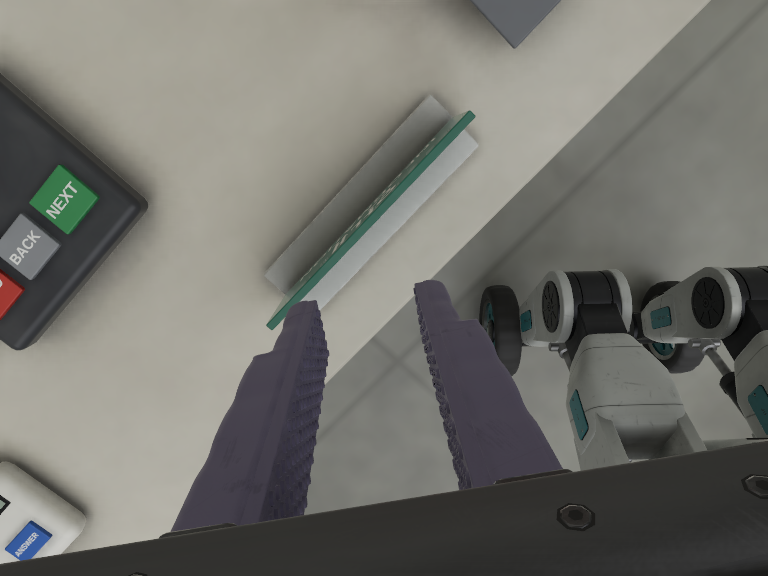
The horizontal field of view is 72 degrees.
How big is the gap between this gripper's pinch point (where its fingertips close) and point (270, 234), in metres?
0.259

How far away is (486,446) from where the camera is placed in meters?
0.100

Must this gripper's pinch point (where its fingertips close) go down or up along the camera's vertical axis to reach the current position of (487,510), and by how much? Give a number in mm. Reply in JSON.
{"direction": "down", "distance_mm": 18}

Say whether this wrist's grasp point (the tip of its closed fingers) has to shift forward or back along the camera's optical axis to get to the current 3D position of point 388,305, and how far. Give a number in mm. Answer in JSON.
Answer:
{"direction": "forward", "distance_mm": 253}

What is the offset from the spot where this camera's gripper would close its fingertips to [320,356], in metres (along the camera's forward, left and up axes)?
(-0.017, 0.018, -0.012)

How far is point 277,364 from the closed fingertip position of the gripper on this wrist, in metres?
0.063

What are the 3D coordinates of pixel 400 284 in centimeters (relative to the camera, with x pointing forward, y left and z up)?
(45.6, -1.4, 0.3)

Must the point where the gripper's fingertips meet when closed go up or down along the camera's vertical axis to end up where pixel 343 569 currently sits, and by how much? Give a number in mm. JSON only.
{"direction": "down", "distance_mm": 23}

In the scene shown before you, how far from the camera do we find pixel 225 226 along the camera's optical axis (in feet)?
1.450

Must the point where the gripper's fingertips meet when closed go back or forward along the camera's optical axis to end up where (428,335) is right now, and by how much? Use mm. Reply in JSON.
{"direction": "back", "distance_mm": 48}

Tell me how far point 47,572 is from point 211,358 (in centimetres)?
41.3

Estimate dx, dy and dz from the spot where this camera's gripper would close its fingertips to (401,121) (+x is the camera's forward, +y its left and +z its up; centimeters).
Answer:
(21.4, -1.9, 14.5)

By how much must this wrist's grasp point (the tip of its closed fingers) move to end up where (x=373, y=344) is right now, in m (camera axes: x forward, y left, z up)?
(1.114, 0.021, -0.129)

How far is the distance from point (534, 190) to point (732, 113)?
0.466 metres

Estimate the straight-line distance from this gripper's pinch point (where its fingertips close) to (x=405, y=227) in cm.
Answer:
24.5

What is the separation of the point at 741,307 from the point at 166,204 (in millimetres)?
826

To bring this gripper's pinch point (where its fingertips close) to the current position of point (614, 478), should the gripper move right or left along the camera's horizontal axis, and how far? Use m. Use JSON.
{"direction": "right", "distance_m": 0.037}

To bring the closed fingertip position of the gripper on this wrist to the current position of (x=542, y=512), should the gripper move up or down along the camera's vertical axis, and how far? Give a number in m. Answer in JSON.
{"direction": "down", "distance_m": 0.017}

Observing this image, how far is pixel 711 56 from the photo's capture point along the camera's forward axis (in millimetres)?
1157

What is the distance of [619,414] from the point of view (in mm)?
676
